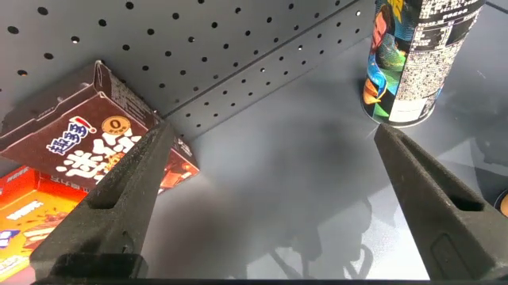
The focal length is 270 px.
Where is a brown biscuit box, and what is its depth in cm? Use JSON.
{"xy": [75, 129], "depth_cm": 19.5}
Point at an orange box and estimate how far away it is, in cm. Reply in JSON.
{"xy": [37, 200], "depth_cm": 24.2}
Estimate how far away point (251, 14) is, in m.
0.242
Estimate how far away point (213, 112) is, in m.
0.310
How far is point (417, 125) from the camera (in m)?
0.256
